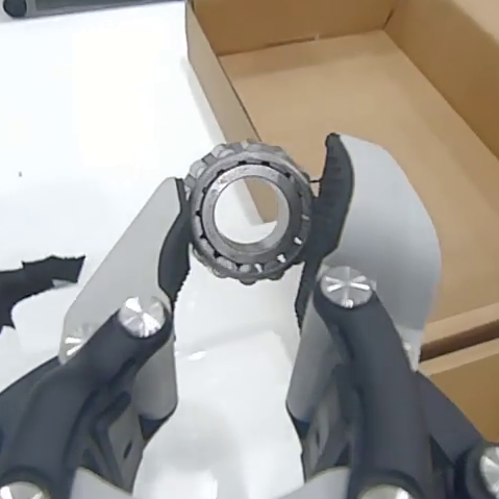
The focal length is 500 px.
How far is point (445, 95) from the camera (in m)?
0.431
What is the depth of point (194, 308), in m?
0.301
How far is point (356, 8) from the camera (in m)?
0.464
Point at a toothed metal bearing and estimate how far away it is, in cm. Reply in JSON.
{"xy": [249, 263], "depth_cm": 12.5}
